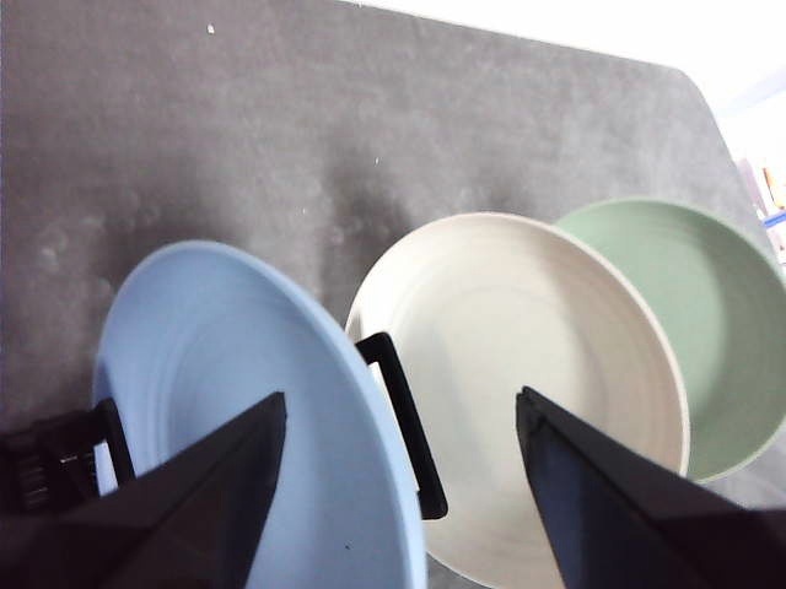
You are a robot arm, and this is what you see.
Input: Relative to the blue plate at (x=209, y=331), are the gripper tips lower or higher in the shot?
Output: lower
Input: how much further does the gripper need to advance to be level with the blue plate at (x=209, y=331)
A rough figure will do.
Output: 11 centimeters
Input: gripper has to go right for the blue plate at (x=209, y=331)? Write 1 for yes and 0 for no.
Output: 0
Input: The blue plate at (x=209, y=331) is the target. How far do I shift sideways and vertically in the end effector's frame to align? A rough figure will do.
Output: left 8 centimeters, down 3 centimeters
